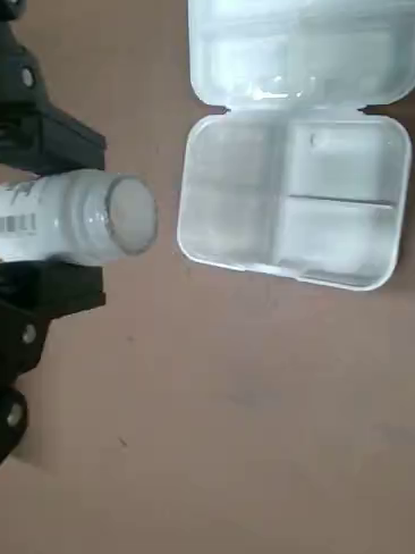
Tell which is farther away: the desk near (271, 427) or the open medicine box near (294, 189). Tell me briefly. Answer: Farther: the desk
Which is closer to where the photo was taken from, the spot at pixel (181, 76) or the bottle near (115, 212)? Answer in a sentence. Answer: The bottle near (115, 212) is nearer the lens.
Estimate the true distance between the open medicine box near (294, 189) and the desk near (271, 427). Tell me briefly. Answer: Close to 13.5 centimetres.
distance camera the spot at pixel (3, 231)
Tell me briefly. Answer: Roughly 12.9 centimetres from the viewpoint.
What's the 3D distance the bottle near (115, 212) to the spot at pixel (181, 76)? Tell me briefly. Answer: Roughly 15.6 centimetres.
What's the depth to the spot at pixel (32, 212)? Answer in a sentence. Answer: I'd say 12.1 centimetres.
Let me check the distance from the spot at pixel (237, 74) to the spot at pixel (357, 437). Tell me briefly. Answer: 19.2 centimetres or so.
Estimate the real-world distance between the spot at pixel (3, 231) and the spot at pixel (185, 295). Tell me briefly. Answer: ~14.7 centimetres
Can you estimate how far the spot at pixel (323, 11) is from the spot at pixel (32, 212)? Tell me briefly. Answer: Close to 15.1 centimetres.
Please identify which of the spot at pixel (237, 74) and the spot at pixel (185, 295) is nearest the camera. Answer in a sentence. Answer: The spot at pixel (237, 74) is closer to the camera.
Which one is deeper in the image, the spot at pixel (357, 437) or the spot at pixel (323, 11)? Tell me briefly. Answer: the spot at pixel (357, 437)
